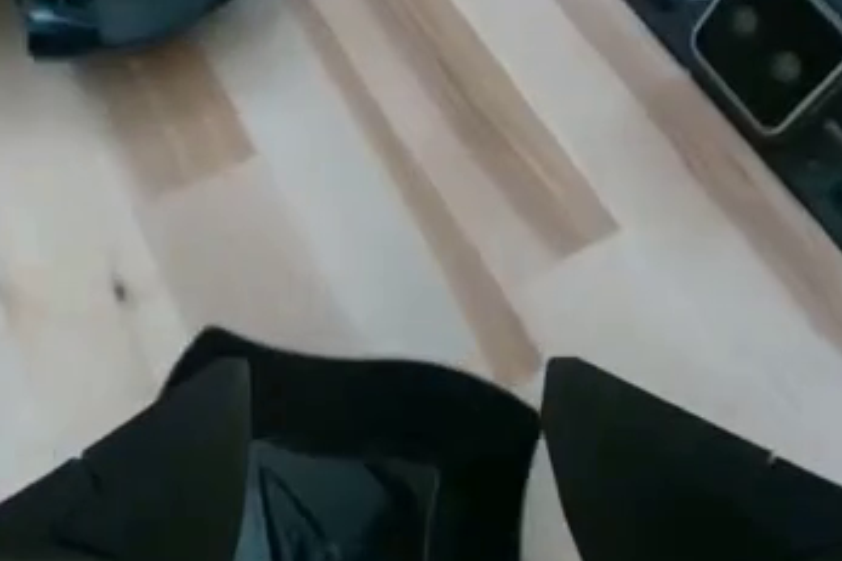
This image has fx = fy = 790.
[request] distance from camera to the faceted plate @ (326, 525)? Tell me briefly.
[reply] 203 mm.
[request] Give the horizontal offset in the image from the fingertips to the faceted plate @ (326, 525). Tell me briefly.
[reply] Just about 11 mm left.
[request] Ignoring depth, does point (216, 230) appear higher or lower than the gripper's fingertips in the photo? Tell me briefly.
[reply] Point (216, 230) is higher in the photo.
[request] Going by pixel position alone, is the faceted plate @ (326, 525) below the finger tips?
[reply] Yes.
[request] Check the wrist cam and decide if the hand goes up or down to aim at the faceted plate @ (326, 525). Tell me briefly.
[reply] Down, in the camera frame.
